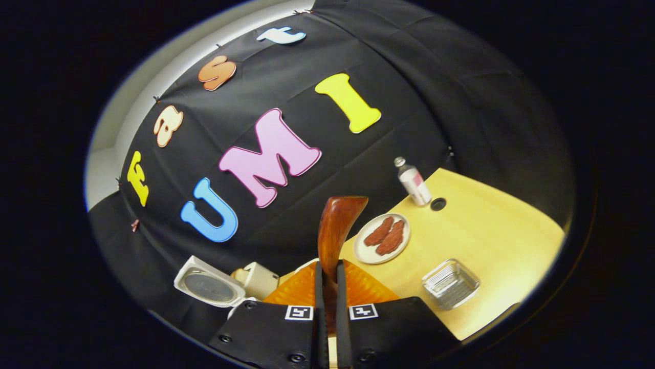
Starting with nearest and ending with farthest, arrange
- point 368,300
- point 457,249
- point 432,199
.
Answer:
point 368,300 → point 457,249 → point 432,199

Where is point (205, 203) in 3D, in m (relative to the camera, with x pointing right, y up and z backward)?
(-0.598, -0.083, -0.632)

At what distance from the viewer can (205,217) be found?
648 millimetres

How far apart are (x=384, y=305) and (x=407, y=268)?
35.4 centimetres

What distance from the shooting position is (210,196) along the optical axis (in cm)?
62.7

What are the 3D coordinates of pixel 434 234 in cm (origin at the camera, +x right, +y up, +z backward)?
(27.7, -13.9, -34.9)

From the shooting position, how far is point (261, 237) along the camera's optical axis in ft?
2.306

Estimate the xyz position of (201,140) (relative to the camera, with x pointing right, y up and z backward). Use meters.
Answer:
(-0.580, 0.246, -0.555)

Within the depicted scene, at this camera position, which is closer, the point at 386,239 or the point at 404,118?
the point at 386,239

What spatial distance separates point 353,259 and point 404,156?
0.516 metres

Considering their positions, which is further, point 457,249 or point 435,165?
point 435,165

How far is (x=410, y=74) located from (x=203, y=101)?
38.74 inches

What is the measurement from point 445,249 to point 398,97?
0.691 meters

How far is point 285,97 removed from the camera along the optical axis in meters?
0.553

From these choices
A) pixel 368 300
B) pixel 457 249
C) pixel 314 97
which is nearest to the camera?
pixel 368 300

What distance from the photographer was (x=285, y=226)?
69.6 cm

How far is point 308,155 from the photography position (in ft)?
2.046

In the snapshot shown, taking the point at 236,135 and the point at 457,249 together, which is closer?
the point at 457,249

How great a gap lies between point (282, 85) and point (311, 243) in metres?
0.809

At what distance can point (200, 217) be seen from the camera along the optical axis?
644 mm

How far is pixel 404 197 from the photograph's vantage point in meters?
0.702

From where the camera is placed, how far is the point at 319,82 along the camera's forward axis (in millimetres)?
547

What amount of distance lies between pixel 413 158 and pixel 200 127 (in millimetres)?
1000
